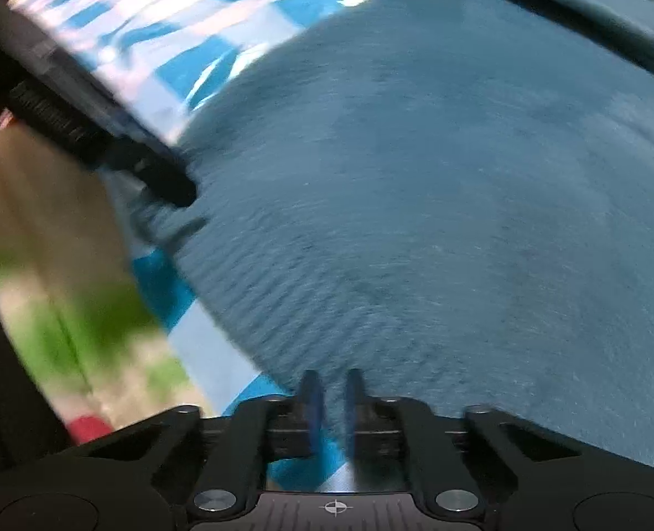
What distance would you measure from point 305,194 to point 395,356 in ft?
0.27

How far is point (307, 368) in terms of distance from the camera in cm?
14.9

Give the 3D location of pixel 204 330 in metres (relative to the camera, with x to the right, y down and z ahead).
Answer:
(-0.053, 0.028, 0.174)

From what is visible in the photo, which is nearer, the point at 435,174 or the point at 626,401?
the point at 626,401

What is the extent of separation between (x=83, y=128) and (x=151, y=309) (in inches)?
3.49

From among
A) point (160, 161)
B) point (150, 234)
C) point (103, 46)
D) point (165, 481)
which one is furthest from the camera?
point (103, 46)

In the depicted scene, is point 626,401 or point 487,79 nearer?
point 626,401

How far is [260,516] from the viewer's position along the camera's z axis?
2.05 inches

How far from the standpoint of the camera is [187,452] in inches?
2.92

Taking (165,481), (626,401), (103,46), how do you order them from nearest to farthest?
(165,481)
(626,401)
(103,46)

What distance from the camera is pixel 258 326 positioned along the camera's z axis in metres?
0.16

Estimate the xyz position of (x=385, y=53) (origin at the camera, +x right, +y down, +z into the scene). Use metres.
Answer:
(0.034, -0.127, 0.223)

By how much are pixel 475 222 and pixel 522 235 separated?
0.02m

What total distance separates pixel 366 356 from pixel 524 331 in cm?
5.8

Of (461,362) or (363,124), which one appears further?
(363,124)

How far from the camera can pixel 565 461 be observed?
5.9cm

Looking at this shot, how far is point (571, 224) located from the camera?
0.15 metres

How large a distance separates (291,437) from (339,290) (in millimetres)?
76

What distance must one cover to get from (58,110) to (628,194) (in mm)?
247

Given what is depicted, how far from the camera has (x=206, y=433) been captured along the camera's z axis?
0.273 feet

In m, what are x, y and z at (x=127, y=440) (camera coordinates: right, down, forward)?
(-0.041, 0.035, 0.072)

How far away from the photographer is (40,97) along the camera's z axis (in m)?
0.12

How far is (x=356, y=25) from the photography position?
0.784ft
